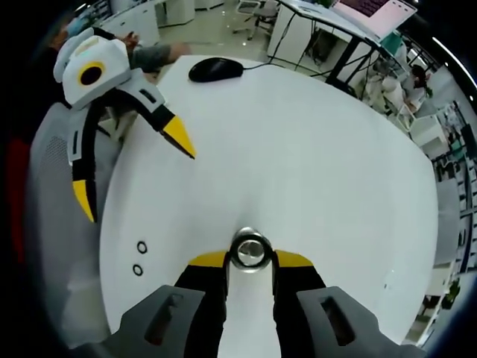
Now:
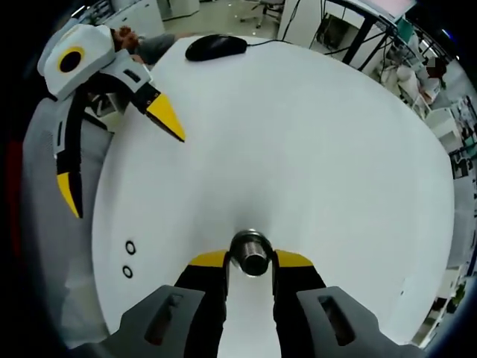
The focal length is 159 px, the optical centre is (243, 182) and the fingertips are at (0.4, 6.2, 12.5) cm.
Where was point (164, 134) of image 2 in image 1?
[175, 151]
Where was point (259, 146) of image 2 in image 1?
[255, 161]
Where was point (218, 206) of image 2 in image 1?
[220, 211]
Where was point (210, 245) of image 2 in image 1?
[211, 246]
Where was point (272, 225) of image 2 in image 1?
[268, 227]
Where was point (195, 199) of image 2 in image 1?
[201, 205]
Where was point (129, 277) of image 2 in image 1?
[139, 275]
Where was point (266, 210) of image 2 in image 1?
[263, 215]
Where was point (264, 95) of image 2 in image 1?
[258, 118]
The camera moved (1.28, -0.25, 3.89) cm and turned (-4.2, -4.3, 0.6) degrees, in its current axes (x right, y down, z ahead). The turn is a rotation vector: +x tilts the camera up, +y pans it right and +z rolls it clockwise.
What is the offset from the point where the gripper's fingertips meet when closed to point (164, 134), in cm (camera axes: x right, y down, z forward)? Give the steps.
Same point in image 1: (175, 151)
Lens distortion: too large to triangulate
Depth ≈ 18.1 cm
Right of the camera ≈ -10.3 cm
Down from the camera ≈ -6.2 cm
Offset = (right, down, depth) − fingertips = (-10.3, -6.2, 18.1) − (0.4, 6.2, 12.5) = (-10.7, -12.4, 5.6) cm
Would the fingertips close on that exact spot? no
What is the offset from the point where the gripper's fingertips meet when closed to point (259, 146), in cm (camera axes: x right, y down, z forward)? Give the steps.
Same point in image 1: (255, 161)
Lens distortion: small
Without the rotation = (255, 161) rotated by (4.2, 4.3, -0.6) degrees = (267, 149)
Shift in x = 267 − 259 = 8 px, too small to triangulate
Depth ≈ 17.9 cm
Right of the camera = (x − centre x) × depth ÷ focal length = (259 − 243) × 17.9 ÷ 159 = 1.8 cm
Down from the camera = (y − centre y) × depth ÷ focal length = (146 − 182) × 17.9 ÷ 159 = -4.1 cm
Offset = (right, down, depth) − fingertips = (1.8, -4.1, 17.9) − (0.4, 6.2, 12.5) = (1.4, -10.3, 5.4) cm
Would the fingertips close on that exact spot? no
